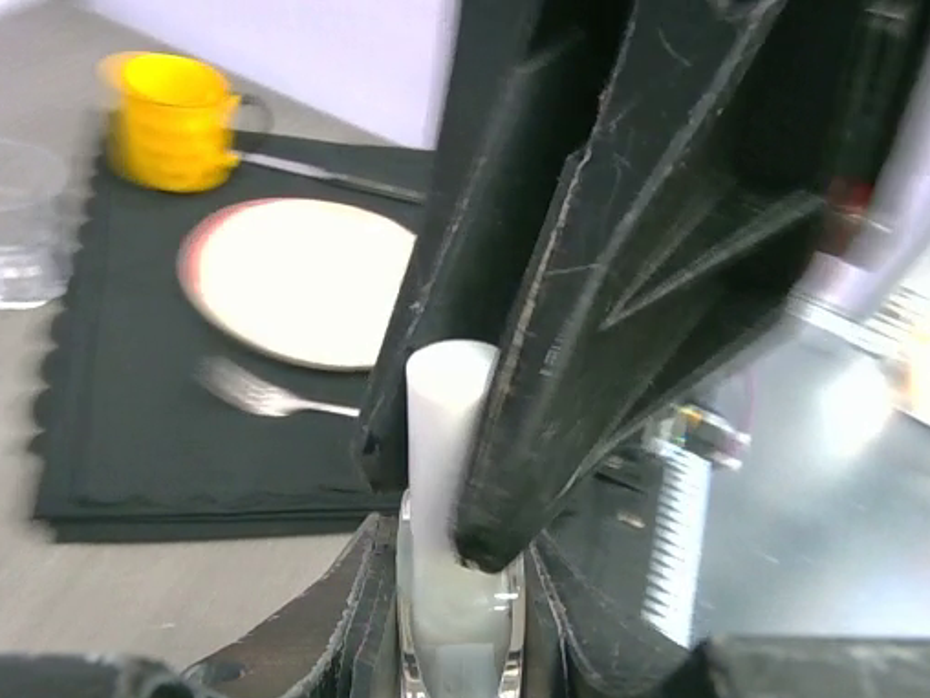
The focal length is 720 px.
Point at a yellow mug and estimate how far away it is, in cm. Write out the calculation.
Position in the image: (176, 101)
Edges: (186, 57), (186, 191)
Size in pixels = 191 − 57 = 134 px
Real size ≈ 11.1 cm
Depth = focal length × real size ÷ size in pixels = 720 × 11.1 ÷ 134 = 59.6 cm
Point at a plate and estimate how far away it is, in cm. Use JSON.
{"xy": [299, 275], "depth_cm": 59.7}
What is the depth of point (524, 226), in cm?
10.2
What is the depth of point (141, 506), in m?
0.426
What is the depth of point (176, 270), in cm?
56.8
